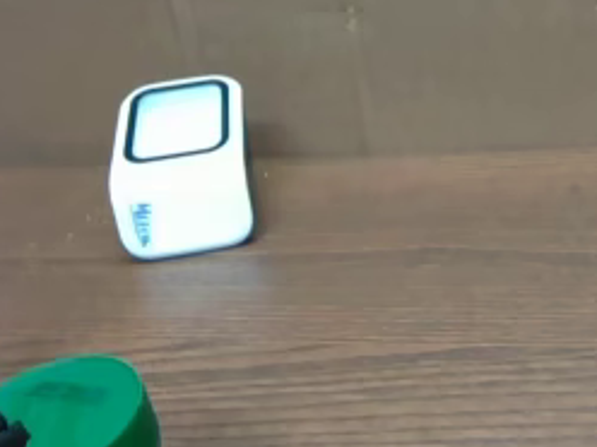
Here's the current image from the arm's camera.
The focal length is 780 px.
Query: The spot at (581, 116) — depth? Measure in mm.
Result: Roughly 585 millimetres.
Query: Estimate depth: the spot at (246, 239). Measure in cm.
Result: Depth: 56.1 centimetres.
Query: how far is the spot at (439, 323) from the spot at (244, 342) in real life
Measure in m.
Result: Somewhere around 0.109 metres.
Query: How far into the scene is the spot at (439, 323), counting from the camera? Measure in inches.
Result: About 17.0 inches.
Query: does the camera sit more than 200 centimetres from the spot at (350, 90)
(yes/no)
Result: no
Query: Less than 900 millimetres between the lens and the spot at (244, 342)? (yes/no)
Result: yes
